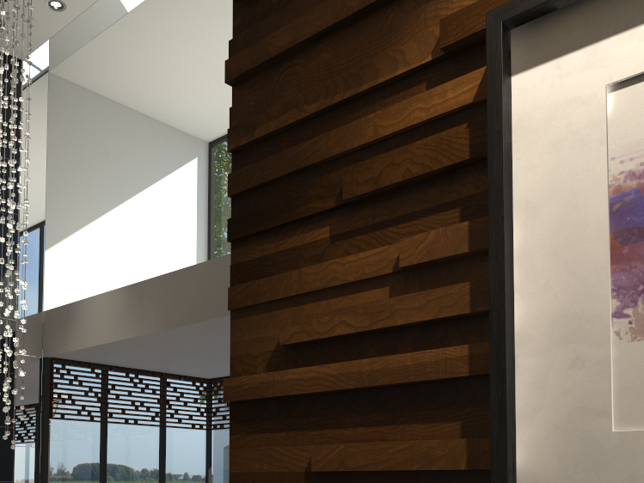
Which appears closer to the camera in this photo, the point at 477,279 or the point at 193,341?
the point at 477,279

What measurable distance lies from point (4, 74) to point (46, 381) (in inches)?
126

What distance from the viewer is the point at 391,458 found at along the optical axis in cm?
116

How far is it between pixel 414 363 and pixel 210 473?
839cm

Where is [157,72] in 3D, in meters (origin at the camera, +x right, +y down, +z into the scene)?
(-1.80, -1.78, 8.77)

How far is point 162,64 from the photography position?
8.63 meters

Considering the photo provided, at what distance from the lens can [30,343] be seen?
7654 millimetres

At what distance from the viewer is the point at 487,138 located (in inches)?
46.8

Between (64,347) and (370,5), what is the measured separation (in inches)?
267

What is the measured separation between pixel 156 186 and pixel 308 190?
27.3 ft

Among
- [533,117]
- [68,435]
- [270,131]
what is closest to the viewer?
[533,117]

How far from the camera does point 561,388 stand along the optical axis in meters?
1.00

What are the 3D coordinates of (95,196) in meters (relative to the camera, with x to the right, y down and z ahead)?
(-2.59, -0.51, 8.76)

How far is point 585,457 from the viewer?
3.11ft

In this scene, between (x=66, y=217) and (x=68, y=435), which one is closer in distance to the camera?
(x=68, y=435)

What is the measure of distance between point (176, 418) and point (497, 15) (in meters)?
8.16

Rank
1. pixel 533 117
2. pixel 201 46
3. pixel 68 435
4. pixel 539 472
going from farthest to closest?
pixel 201 46, pixel 68 435, pixel 533 117, pixel 539 472

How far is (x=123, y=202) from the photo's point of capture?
29.7ft

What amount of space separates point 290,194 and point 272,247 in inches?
4.0

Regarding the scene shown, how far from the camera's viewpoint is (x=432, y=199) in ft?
4.12

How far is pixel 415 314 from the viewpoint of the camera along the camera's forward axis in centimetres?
119

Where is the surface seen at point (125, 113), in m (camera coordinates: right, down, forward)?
(-2.34, -1.47, 9.39)

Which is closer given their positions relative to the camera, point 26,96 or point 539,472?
point 539,472
